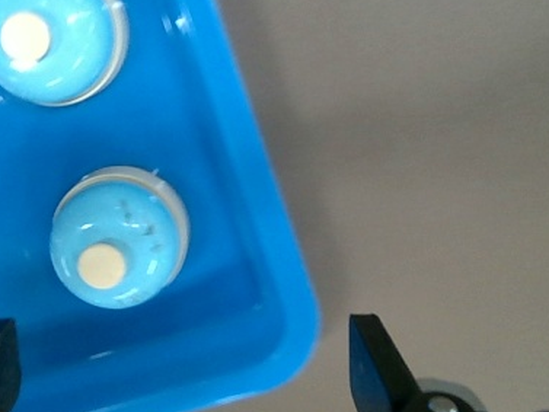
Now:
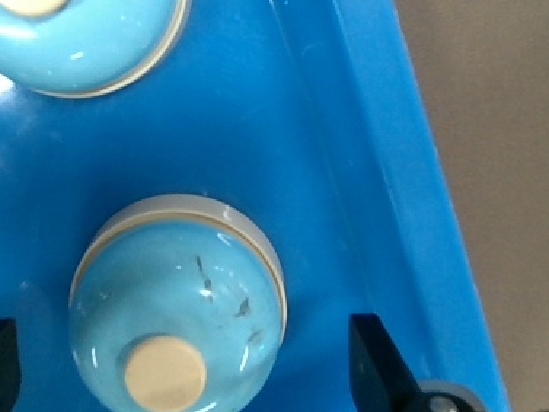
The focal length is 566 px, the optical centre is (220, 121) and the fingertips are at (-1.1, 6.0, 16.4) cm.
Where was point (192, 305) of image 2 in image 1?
[118, 228]
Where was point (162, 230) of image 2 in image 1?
[104, 187]
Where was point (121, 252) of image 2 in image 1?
[79, 200]
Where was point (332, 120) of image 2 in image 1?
[209, 120]
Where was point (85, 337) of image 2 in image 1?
[58, 247]
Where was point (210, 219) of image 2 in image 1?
[134, 180]
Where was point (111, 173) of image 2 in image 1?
[79, 153]
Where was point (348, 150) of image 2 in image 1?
[217, 139]
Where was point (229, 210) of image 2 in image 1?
[149, 175]
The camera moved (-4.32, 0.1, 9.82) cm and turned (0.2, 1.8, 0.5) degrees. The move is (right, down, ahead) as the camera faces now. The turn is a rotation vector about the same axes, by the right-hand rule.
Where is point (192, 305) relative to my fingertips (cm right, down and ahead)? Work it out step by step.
In image 1: (118, 228)
Lens distortion: small
With the camera's turn undone = (118, 228) rotated by (-0.2, -1.8, -0.5) degrees = (100, 232)
Parallax in x = 100 - 192 = -92 px
Pixels from centre = 100 - 220 = -120 px
Depth = (focal length * move right - pixels from centre * move ahead) / parallax = (566 * (-4.32) - (-120) * 9.82) / (-92) = (-2445.12 - (-1178.4)) / (-92) = -1266.72 / (-92) = 13.8 cm
Right of the camera = (x - centre x) * depth / focal length = (192 - 220) * 13.8 / 566 = -0.7 cm
Down from the camera = (y - centre y) * depth / focal length = (305 - 121) * 13.8 / 566 = 4.5 cm
From the fingertips = (right, down, depth) - fingertips = (-0.7, 4.5, 13.8) - (-1.1, 6.0, 16.4) = (0.4, -1.5, -2.6) cm
Between the fingers? maybe
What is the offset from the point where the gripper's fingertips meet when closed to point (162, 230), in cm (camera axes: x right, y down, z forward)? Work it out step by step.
In image 1: (104, 187)
Lens distortion: small
With the camera's turn undone = (104, 187) rotated by (-0.2, -1.8, -0.5) degrees = (86, 191)
Parallax in x = 86 - 162 = -76 px
Pixels from centre = 86 - 220 = -134 px
Depth = (focal length * move right - pixels from centre * move ahead) / parallax = (566 * (-4.32) - (-134) * 9.82) / (-76) = (-2445.12 - (-1315.88)) / (-76) = -1129.24 / (-76) = 14.9 cm
Right of the camera = (x - centre x) * depth / focal length = (162 - 220) * 14.9 / 566 = -1.5 cm
Down from the camera = (y - centre y) * depth / focal length = (230 - 121) * 14.9 / 566 = 2.9 cm
From the fingertips = (right, down, depth) - fingertips = (-1.5, 2.9, 14.9) - (-1.1, 6.0, 16.4) = (-0.4, -3.1, -1.5) cm
Between the fingers? no
